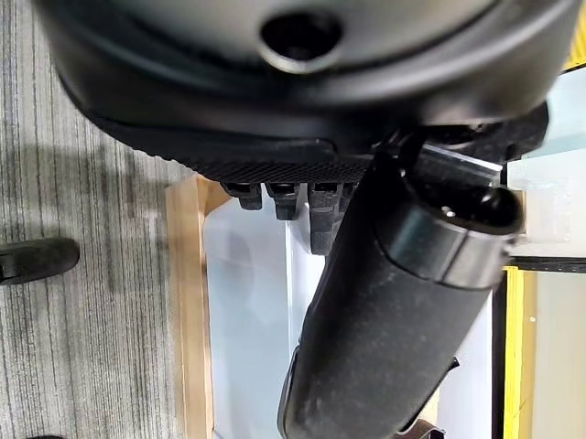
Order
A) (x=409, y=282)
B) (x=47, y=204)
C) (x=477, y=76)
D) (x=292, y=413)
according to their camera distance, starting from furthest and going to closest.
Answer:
(x=47, y=204), (x=292, y=413), (x=409, y=282), (x=477, y=76)

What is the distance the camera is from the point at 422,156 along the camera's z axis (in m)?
0.06

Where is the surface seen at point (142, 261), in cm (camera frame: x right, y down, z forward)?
(-33.0, 6.1, 55.7)

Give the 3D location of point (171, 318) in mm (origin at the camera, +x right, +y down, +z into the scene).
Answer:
(-292, 189, 599)

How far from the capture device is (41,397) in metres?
0.47

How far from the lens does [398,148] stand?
6.5 centimetres

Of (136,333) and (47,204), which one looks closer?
(47,204)

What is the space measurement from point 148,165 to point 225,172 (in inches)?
21.83

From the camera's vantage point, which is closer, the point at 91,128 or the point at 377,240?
the point at 377,240

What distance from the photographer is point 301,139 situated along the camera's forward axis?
0.06 m

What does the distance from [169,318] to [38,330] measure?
0.21m

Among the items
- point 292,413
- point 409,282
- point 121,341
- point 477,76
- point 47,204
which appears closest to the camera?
point 477,76

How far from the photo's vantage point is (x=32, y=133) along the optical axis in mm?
450

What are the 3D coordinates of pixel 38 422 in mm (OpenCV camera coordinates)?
(-466, 333, 469)

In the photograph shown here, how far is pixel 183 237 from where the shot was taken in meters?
0.56

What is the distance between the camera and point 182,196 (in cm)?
55.4

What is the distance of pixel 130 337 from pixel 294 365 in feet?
1.94

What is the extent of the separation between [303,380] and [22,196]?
590 mm

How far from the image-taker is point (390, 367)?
78mm

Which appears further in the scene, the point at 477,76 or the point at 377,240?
the point at 377,240

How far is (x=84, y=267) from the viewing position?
0.50 meters

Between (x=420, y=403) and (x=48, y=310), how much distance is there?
2.046ft

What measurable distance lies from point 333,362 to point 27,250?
55.9 centimetres
